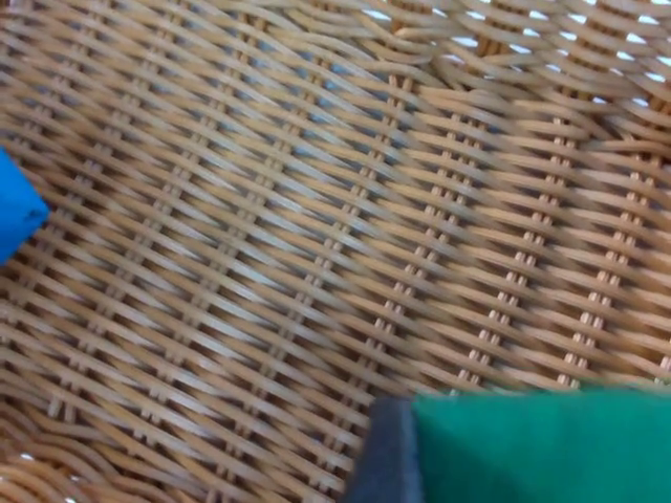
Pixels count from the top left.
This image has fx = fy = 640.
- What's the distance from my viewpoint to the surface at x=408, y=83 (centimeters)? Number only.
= 18.0
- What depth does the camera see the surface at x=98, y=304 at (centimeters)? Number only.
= 17.7
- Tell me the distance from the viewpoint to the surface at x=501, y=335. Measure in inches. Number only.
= 6.5
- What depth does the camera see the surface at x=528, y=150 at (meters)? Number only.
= 0.173
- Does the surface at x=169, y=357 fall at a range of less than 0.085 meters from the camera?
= nope
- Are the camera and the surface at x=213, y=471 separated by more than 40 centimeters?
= nope
